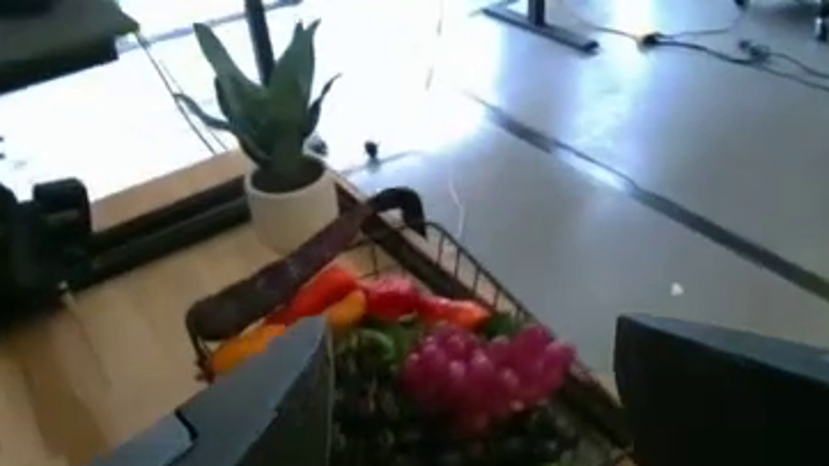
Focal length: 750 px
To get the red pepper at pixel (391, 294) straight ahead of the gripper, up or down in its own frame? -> down
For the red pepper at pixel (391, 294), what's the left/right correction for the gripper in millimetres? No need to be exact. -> left 25
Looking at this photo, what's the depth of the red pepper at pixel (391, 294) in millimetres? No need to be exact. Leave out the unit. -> 554
